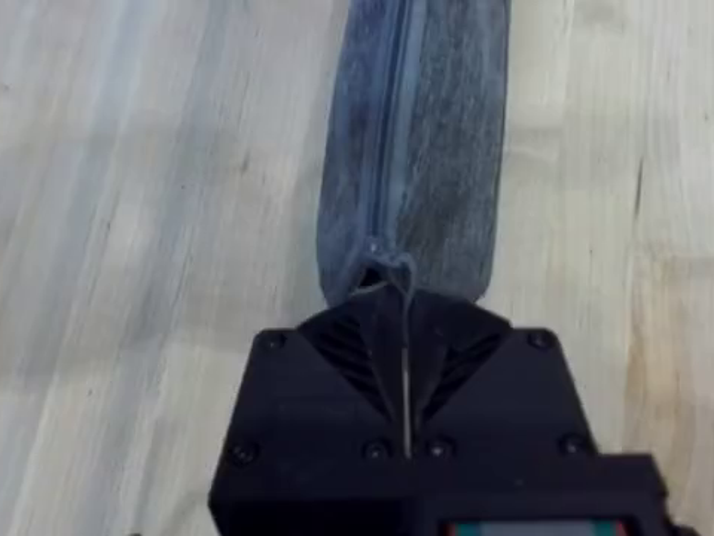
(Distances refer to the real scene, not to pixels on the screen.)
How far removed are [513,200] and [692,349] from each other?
118 mm

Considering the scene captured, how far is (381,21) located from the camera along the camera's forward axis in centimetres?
21.2

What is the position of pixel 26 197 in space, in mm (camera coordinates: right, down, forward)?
(-172, -37, 299)

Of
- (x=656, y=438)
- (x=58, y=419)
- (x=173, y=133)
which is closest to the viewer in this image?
(x=656, y=438)

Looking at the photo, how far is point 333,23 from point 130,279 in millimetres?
177

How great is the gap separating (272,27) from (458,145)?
15.4 centimetres

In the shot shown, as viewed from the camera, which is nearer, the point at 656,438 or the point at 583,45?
the point at 656,438

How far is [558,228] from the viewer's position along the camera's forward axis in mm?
278

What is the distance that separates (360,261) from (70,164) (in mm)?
183

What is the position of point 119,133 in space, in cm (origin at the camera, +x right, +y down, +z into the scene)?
(-12.7, -7.2, 30.2)

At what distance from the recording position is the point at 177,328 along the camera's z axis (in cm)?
28.2

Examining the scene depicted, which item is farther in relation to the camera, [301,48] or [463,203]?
[301,48]

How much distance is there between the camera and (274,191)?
0.291 metres

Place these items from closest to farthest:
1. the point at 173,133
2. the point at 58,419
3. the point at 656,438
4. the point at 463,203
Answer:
the point at 463,203 < the point at 656,438 < the point at 58,419 < the point at 173,133

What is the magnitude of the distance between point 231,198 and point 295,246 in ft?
0.141

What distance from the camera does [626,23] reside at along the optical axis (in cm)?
29.7

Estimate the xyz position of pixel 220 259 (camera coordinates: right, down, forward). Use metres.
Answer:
(-0.069, -0.004, 0.287)

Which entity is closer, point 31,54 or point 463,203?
point 463,203

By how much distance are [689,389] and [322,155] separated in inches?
8.77

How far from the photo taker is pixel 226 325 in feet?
0.920

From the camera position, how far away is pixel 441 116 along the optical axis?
207mm

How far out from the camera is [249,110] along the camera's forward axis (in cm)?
30.0

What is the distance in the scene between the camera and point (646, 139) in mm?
284
